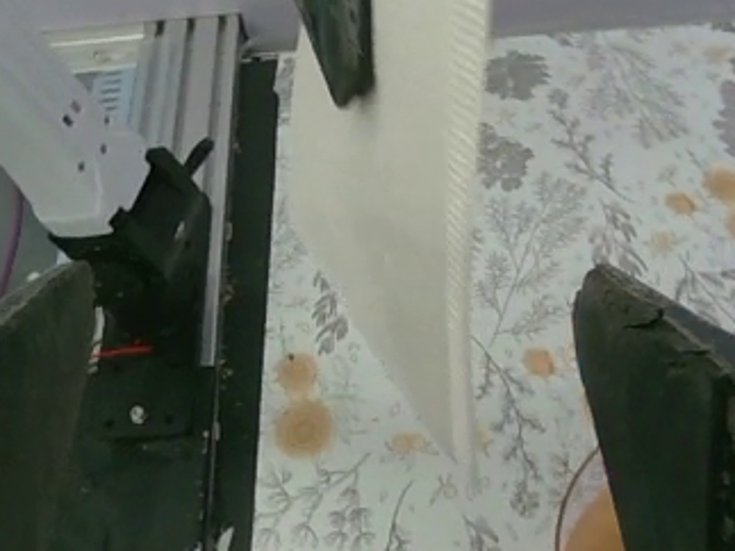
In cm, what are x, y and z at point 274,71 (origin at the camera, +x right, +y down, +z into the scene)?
(-8.4, -18.2, 78.1)

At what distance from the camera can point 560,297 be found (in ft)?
2.088

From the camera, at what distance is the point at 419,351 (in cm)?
17.4

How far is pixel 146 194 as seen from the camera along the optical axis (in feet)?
1.754

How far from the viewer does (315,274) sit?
66.2 centimetres

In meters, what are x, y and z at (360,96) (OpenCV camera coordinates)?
(-0.001, -0.035, 0.173)

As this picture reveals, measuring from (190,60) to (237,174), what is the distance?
14.1 centimetres

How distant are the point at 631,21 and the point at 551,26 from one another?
0.248 ft

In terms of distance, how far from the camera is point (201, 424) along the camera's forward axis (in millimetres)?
602

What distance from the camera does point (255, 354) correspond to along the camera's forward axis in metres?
0.634

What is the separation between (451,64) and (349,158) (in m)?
0.054

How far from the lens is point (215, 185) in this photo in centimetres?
71.1

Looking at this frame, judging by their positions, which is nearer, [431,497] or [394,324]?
[394,324]

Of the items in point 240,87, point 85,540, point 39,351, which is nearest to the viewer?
point 39,351

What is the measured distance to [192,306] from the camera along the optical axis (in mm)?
636

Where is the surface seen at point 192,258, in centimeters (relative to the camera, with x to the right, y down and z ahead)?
(-12.4, -1.3, 62.7)

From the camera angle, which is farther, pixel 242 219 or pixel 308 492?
pixel 242 219

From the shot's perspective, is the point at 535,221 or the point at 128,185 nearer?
the point at 128,185

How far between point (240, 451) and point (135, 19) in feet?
1.451

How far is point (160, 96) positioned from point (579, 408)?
0.435 m

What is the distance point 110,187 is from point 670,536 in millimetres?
439

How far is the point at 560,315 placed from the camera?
629 mm

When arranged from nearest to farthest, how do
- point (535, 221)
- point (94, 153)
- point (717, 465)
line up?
1. point (717, 465)
2. point (94, 153)
3. point (535, 221)
